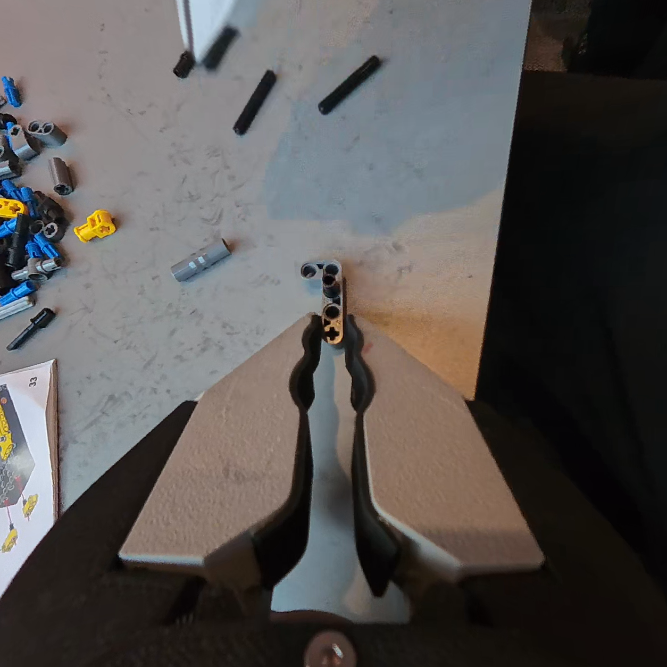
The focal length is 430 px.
Operator: Pixel x=574, y=428 is how far from the camera?
(A) 25.0 cm
(B) 51.1 cm
Robot: A
Operator: Camera-wise, pixel x=175, y=238 or pixel x=498, y=377, which is closer?
(A) pixel x=498, y=377
(B) pixel x=175, y=238
Robot: B
Operator: hey which is further back, pixel x=395, y=40 or pixel x=228, y=461
(A) pixel x=228, y=461
(B) pixel x=395, y=40
Robot: B
Operator: the depth at pixel x=555, y=289?
(A) 6.9 cm
(B) 16.2 cm
(C) 24.8 cm
(D) 10.6 cm
Robot: C
Operator: What's the range from the camera to pixel x=277, y=196?
(A) 4.1 cm
(B) 17.8 cm
(C) 2.0 cm
(D) 8.6 cm
Robot: B
Operator: For the log: distance between pixel x=395, y=40 and pixel x=228, y=461?
(A) 18.8 cm
(B) 71.2 cm
(C) 36.6 cm
Robot: A
Operator: Between pixel x=175, y=238 and pixel x=498, y=377, how far is it?
(A) 20.7 cm
(B) 40.8 cm
(C) 29.1 cm
Robot: A
